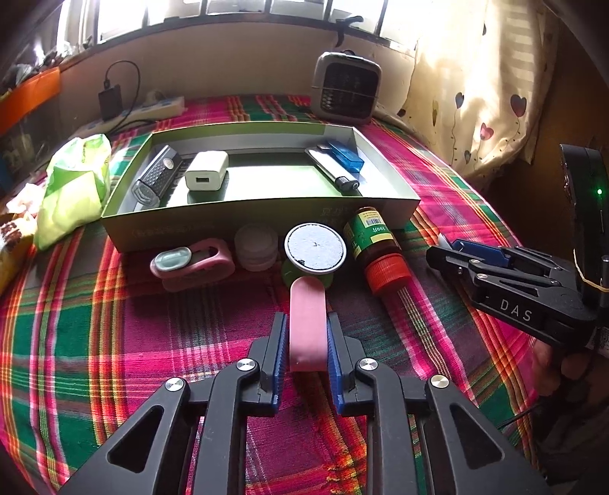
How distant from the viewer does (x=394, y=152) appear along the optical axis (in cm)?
32.0

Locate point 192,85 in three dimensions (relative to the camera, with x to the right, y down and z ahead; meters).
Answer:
(-0.251, -0.393, 0.377)

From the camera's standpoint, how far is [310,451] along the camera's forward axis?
86 mm

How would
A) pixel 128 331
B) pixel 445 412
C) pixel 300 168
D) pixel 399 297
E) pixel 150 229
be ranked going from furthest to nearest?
pixel 300 168 → pixel 399 297 → pixel 150 229 → pixel 128 331 → pixel 445 412

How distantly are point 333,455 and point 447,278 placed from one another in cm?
15.9

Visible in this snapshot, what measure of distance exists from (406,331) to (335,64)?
396 mm

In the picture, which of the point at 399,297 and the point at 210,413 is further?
the point at 399,297

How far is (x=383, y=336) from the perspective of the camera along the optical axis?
13.2 centimetres

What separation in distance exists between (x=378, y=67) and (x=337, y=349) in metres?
0.44

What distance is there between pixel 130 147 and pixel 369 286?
34.4cm

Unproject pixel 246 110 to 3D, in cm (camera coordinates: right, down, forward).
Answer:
(-10.4, -27.0, 35.7)

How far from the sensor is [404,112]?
1.660ft

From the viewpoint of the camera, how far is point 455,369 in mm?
120

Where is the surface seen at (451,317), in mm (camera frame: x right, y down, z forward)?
(112, 44, 147)

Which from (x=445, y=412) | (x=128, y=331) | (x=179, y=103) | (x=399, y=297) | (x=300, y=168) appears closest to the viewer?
(x=445, y=412)

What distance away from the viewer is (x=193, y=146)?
22.0cm

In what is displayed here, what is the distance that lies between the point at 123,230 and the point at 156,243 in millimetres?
27

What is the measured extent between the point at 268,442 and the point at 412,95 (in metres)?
0.71

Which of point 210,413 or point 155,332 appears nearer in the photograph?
point 210,413

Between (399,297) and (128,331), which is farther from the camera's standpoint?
(399,297)

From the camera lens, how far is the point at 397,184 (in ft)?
0.65

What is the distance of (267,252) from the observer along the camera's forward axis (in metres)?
0.14

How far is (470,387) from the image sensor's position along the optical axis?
0.11 metres
